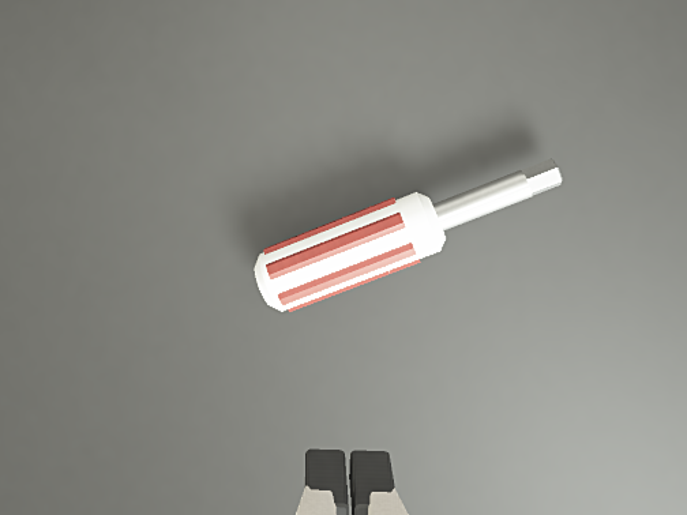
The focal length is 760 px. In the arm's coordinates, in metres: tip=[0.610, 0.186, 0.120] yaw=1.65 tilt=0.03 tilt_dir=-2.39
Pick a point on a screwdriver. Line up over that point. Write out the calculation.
Screwdriver: pixel (382, 239)
Spot straight below the gripper: (339, 292)
Gap right in the picture ≈ 0.012 m
Gap up in the picture ≈ 0.026 m
Picture right, in the arm's axes = (cos(yaw), sin(yaw)) = (cos(1.65), sin(1.65)) = (-0.079, 0.997)
Picture up, in the arm's axes = (-sin(yaw), cos(yaw)) = (-0.997, -0.079)
Move = gap right × picture right + gap up × picture up = 0.012 × (-0.079, 0.997) + 0.026 × (-0.997, -0.079) = (-0.027, 0.010) m
New position = tip + move = (0.610, 0.186) + (-0.027, 0.010) = (0.583, 0.196) m
Length of the move = √((-0.027)² + 0.010²) = 0.029 m
Lined up before moving (within 0.02 m)? 0.029 ≥ 0.02, so no
